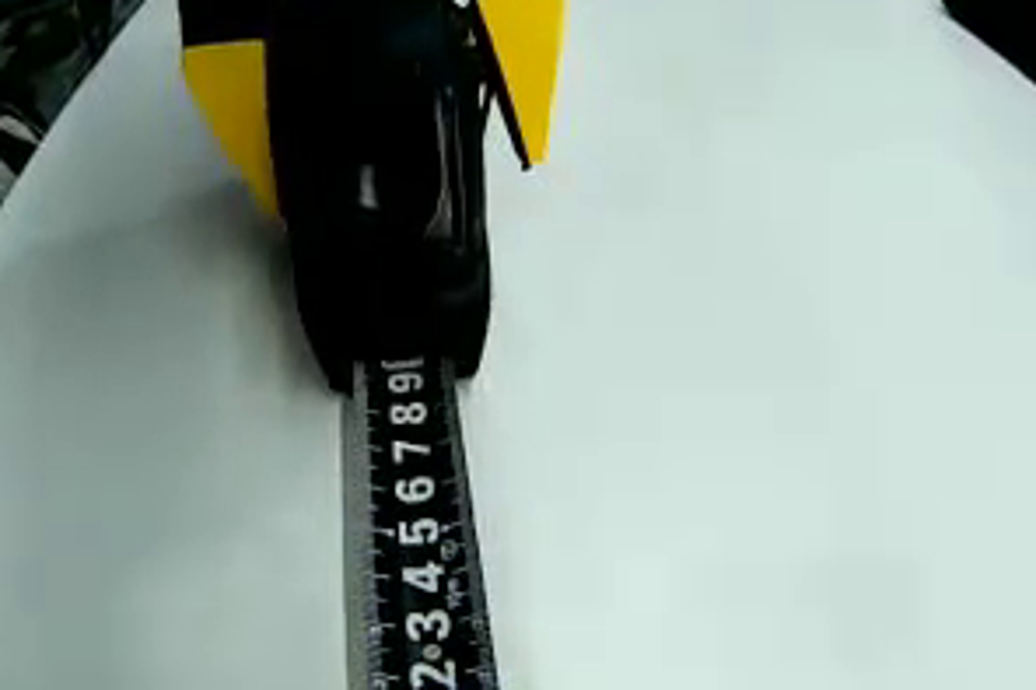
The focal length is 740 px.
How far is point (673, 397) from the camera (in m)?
0.182
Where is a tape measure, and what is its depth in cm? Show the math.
Position in the image: (425, 632)
Edge pixels: (360, 589), (482, 574)
Size in the image = sqrt((482 - 360)^2 + (589 - 574)^2) = 123 px
Physical size: about 2.4 cm
Distance = focal length * physical size / size in the image = 740 * 2.4 / 123 = 14.4 cm
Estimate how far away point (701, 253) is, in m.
0.217
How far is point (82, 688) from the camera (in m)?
0.138
